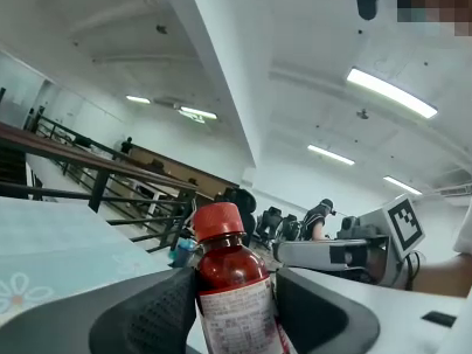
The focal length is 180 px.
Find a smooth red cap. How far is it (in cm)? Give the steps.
Position in the image: (217, 223)
Edges: (191, 225), (240, 216)
Size in the image = sqrt((240 - 191)**2 + (225 - 216)**2) = 50 px
Physical size ~ 2.9 cm
Depth = focal length * physical size / size in the image = 180 * 2.9 / 50 = 10.4 cm
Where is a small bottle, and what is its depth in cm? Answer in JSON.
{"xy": [240, 307], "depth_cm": 7.9}
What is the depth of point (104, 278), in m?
0.376
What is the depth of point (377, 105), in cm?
248.7
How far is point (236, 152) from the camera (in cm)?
562.6
